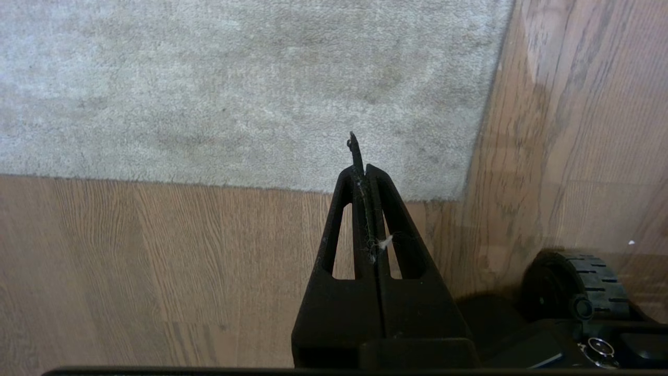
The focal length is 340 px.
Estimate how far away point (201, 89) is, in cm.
43.0
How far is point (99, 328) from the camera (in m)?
0.646
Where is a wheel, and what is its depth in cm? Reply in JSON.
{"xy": [569, 275], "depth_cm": 44.9}
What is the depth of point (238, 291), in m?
0.586
